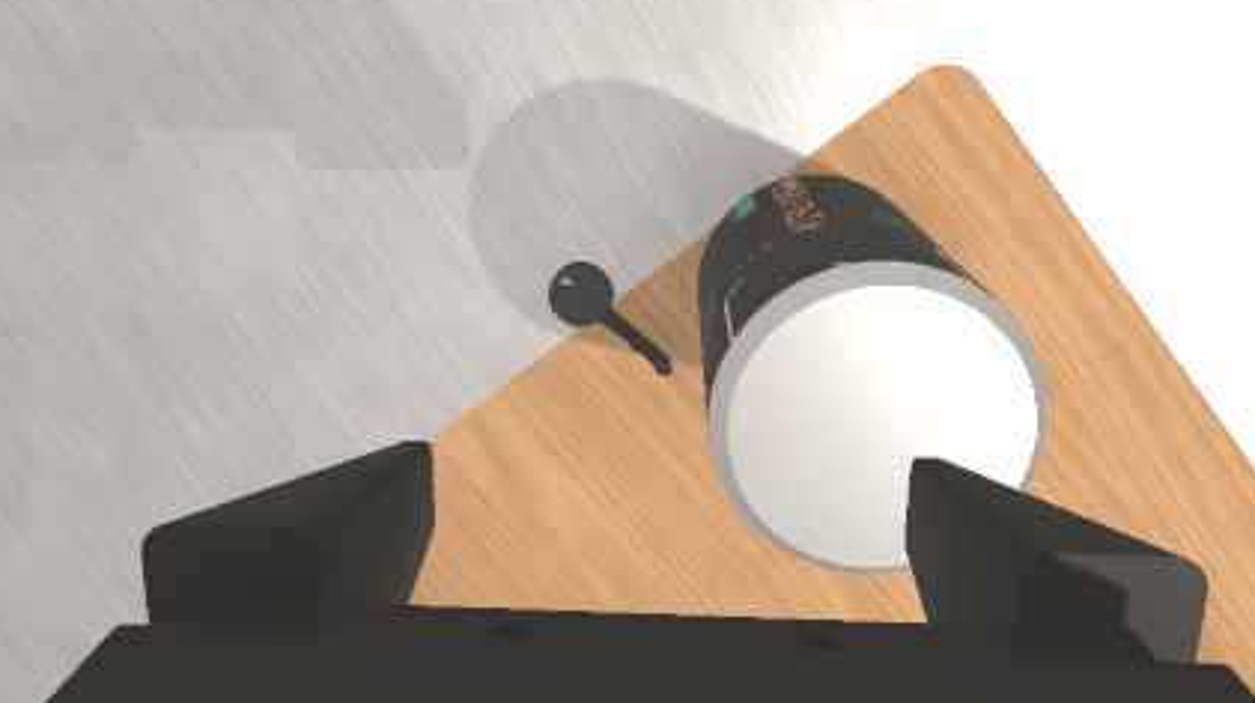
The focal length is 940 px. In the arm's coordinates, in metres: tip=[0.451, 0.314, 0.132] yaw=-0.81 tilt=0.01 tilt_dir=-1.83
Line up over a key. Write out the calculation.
Key: at (597, 308)
Spot straight below the gripper: (671, 251)
Error right in the image ≈ -0.024 m
Error up in the image ≈ -0.019 m
Image right, in the arm's axes = (cos(yaw), sin(yaw)) = (cos(-0.81), sin(-0.81)) = (0.689, -0.724)
Image up, in the arm's axes = (-sin(yaw), cos(yaw)) = (0.724, 0.689)
Move = error right × image right + error up × image up = -0.024 × (0.689, -0.724) + (-0.019) × (0.724, 0.689) = (-0.030, 0.004) m
Goal = tip + move = (0.451, 0.314) + (-0.030, 0.004) = (0.421, 0.318) m
Length of the move = √((-0.030)² + 0.004²) = 0.030 m
Lined up to begin with (within 0.02 m)? 0.030 ≥ 0.02, so no
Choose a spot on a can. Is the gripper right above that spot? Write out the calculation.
Can: at (854, 370)
Spot straight below the gripper: (671, 251)
Error right in the image ≈ 0.039 m
Error up in the image ≈ 0.004 m
Image right, in the arm's axes = (cos(yaw), sin(yaw)) = (cos(-0.81), sin(-0.81)) = (0.689, -0.724)
Image up, in the arm's axes = (-sin(yaw), cos(yaw)) = (0.724, 0.689)
Move = error right × image right + error up × image up = 0.039 × (0.689, -0.724) + 0.004 × (0.724, 0.689) = (0.030, -0.025) m
Goal = tip + move = (0.451, 0.314) + (0.030, -0.025) = (0.481, 0.289) m
Length of the move = √(0.030² + (-0.025)²) = 0.039 m
Lined up (within 0.02 m)? 0.039 ≥ 0.02, so no
